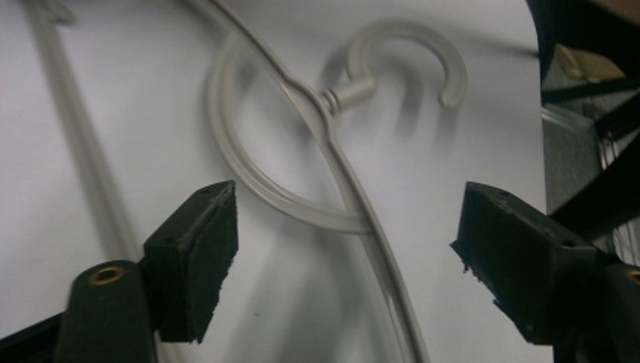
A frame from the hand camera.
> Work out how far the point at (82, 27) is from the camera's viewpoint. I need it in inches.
It's about 7.0 in away.
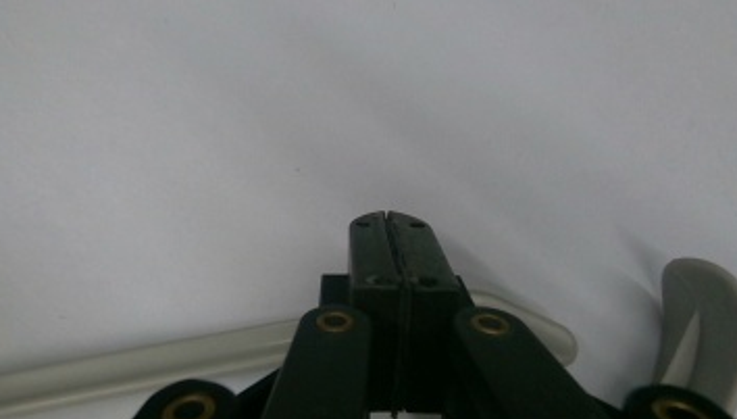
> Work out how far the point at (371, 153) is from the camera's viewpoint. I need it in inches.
It's about 5.5 in away.
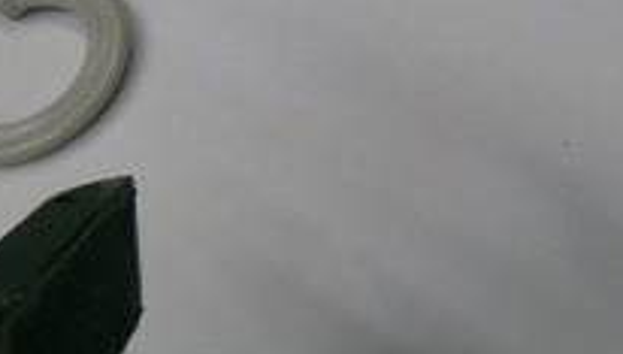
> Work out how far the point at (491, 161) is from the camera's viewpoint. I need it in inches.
It's about 6.3 in away.
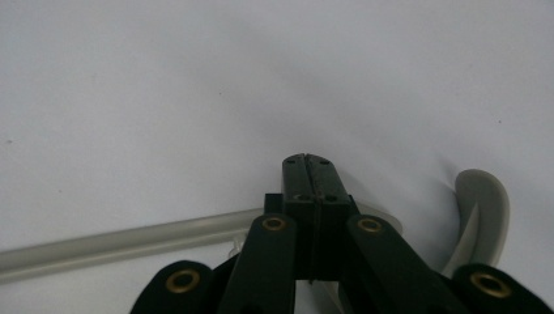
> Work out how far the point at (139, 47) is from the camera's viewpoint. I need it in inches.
It's about 5.3 in away.
